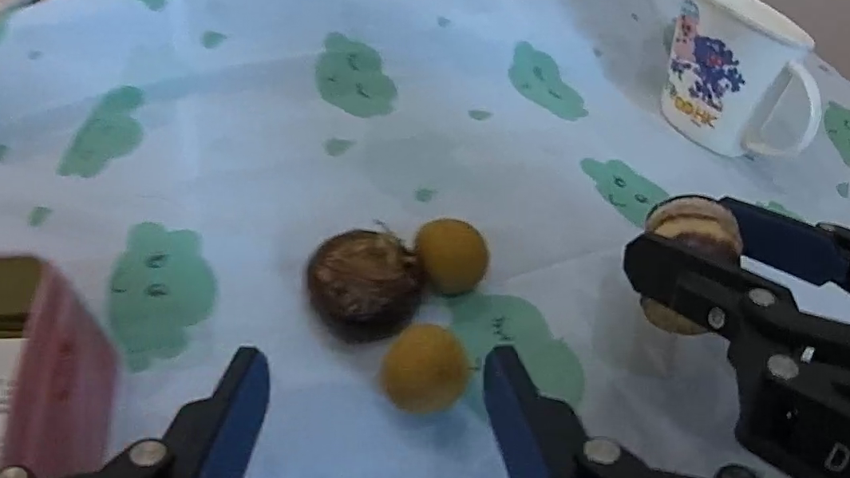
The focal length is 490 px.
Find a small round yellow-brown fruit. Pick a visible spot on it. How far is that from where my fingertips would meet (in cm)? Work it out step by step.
Where the fingertips would meet: at (376, 361), depth ~ 13.1 cm
Small round yellow-brown fruit: at (423, 366), depth ~ 13.3 cm
Forward = object depth - fingertip depth = 13.3 - 13.1 = 0.2 cm
Right of the fingertips ~ 1.3 cm
Down from the fingertips ~ 0.2 cm
Distance = sqrt(forward**2 + right**2 + down**2) = sqrt(0.2**2 + 1.3**2 + 0.2**2) = 1.3 cm
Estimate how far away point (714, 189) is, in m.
0.228
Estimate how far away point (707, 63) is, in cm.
22.7
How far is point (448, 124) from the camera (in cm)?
25.2
